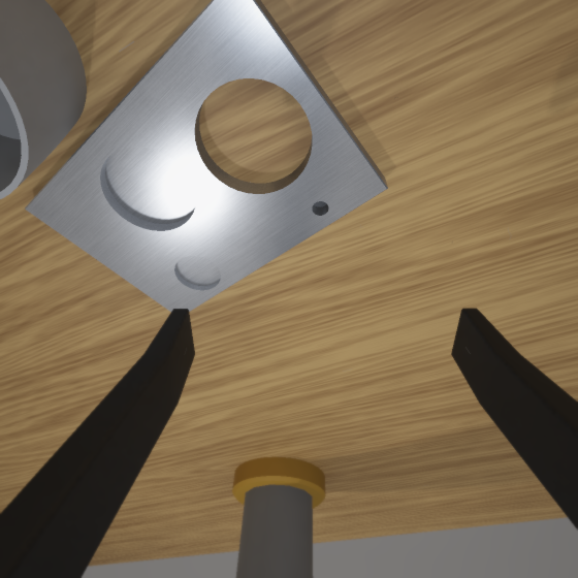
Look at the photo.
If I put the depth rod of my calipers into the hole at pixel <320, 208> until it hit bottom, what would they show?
0.7 cm
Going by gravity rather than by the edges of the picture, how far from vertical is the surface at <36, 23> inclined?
3°
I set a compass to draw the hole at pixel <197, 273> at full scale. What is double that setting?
2.3 cm
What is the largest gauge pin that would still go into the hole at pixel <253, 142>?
4.6 cm
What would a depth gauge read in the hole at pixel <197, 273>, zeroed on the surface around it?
0.3 cm
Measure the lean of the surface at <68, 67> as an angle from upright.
3°
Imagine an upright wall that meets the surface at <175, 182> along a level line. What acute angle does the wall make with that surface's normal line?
0°
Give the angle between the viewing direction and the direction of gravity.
44°
